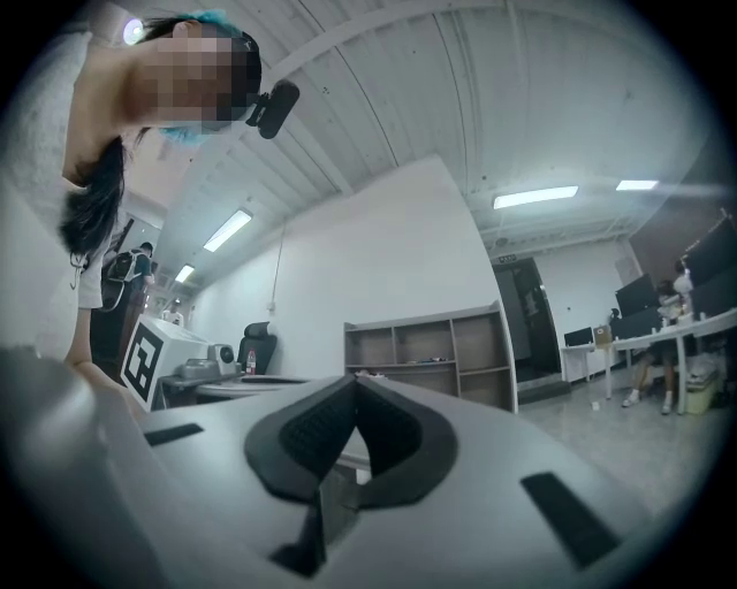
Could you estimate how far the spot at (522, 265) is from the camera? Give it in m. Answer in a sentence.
The camera is separated from the spot at (522, 265) by 2.93 metres.
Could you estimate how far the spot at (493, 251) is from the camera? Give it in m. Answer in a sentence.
The camera is separated from the spot at (493, 251) by 2.79 metres.
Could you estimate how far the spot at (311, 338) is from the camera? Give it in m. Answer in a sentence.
The camera is separated from the spot at (311, 338) by 1.37 metres.
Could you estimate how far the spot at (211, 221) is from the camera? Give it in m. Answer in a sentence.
The camera is separated from the spot at (211, 221) by 1.88 metres.
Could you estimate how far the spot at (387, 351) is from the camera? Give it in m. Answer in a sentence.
The camera is separated from the spot at (387, 351) by 1.05 metres.
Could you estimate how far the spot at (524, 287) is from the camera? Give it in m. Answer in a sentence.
The camera is separated from the spot at (524, 287) by 3.05 metres.
